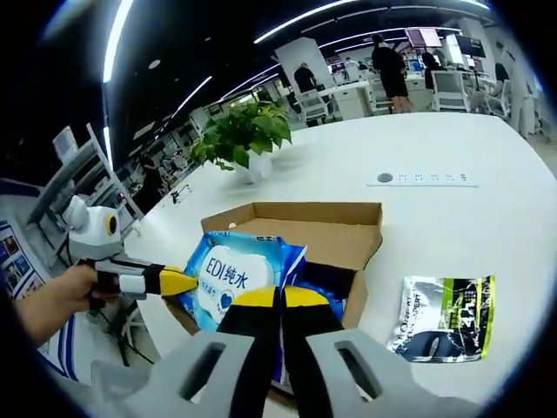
foreground pick, the spot at (192,91) vs the spot at (332,104): the spot at (332,104)
depth to the spot at (197,133): 5.73 m
the spot at (151,225) distance to camera: 0.95 m
front-most of the spot at (254,283), the spot at (422,176): the spot at (254,283)
distance from the spot at (254,283) to the spot at (205,104): 6.81 m
estimated 3D distance, the spot at (192,91) to the spot at (197,133): 1.67 m
